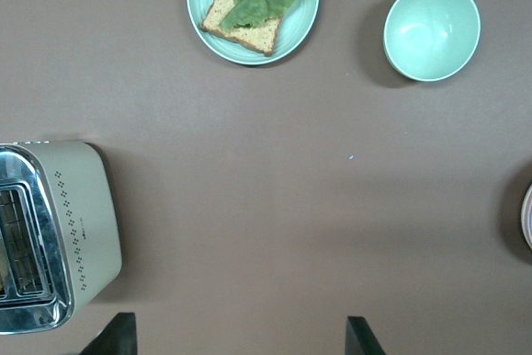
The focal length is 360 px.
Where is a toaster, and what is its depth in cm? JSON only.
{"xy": [41, 194], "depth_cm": 43.8}
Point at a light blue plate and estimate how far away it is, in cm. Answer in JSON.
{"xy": [299, 21], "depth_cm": 54.7}
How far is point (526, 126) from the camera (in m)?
0.571
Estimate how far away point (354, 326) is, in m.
0.140
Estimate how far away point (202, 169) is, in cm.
60.3
